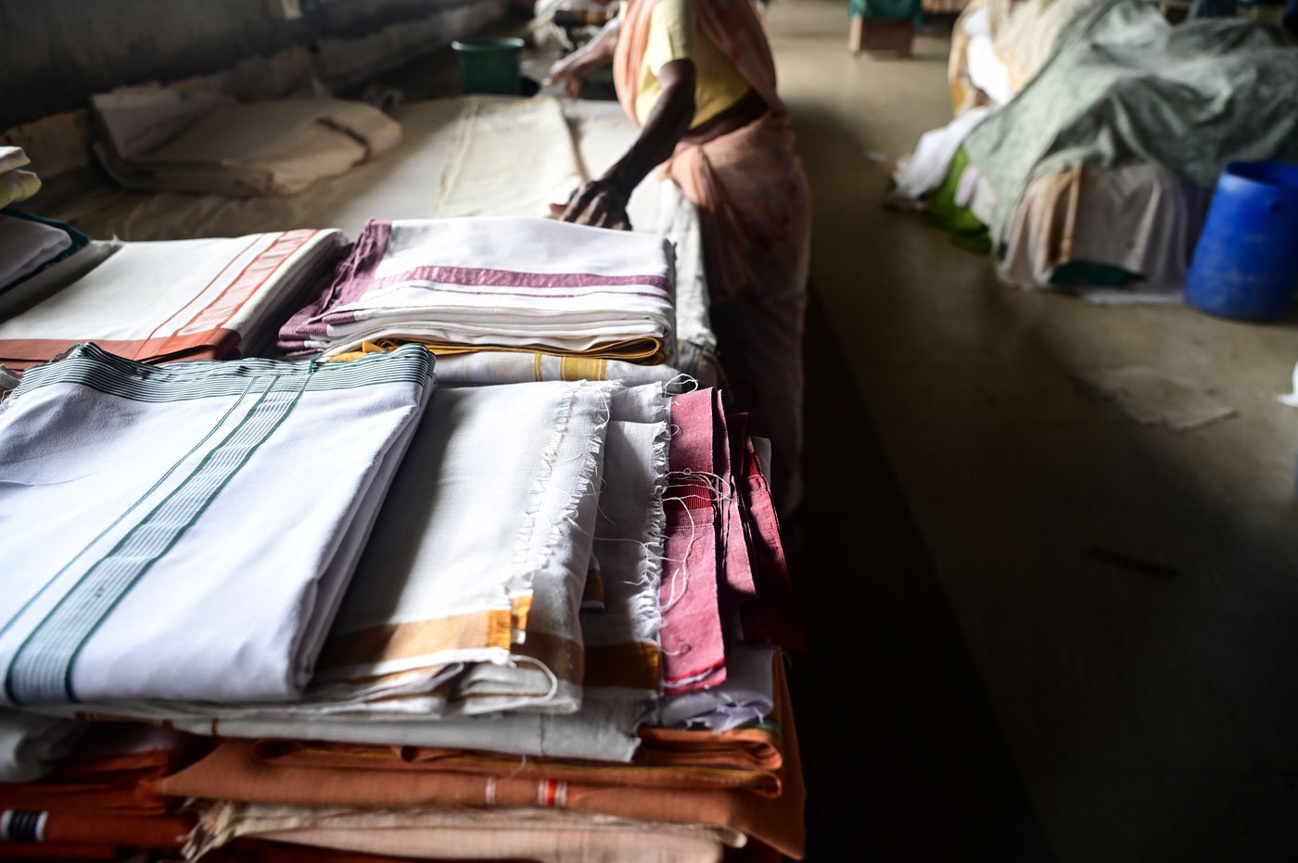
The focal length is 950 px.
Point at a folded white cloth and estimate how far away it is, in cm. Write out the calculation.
Pixel: (464, 733)
Edge pixels: (107, 714), (636, 737)
Apparent size = √((636 − 107)² + (737 − 714)²) = 529 px
True size ≈ 42.0 cm
Depth = focal length × true size ÷ apparent size = 950 × 42.0 ÷ 529 = 75.4 cm
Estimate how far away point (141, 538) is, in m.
0.787
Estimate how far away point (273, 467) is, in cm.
86.9
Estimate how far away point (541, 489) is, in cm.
87.4
